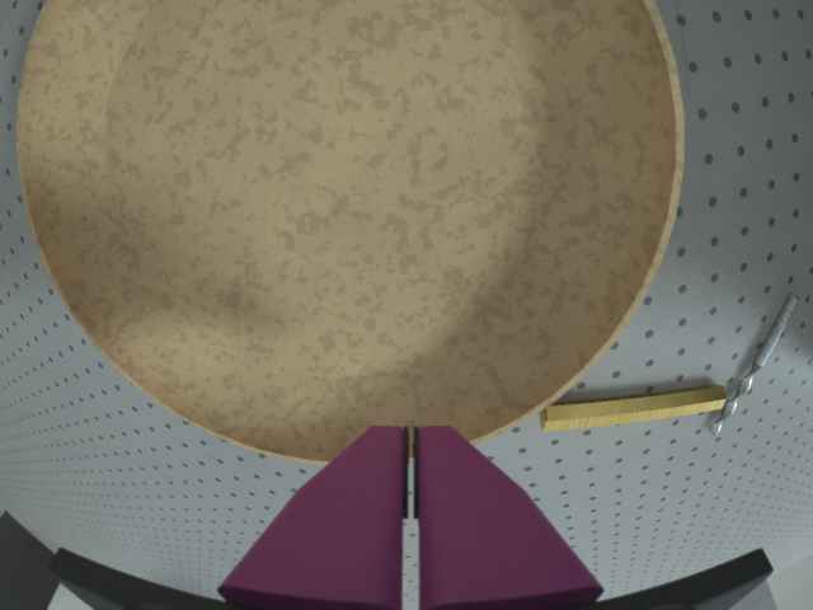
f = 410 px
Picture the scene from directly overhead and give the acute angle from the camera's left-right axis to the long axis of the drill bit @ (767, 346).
About 82°
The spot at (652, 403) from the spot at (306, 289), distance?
About 111 mm
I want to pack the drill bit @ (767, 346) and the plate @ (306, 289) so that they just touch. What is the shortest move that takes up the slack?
About 76 mm
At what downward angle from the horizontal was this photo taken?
About 60°
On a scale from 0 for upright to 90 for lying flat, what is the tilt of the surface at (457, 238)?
About 90°
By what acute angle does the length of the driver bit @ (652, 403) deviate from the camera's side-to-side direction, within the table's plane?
About 5°
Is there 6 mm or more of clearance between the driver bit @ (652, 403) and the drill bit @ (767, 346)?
Yes
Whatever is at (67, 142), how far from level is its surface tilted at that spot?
About 29°
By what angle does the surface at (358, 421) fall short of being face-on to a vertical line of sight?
About 34°
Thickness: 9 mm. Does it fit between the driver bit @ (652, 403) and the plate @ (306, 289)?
Yes
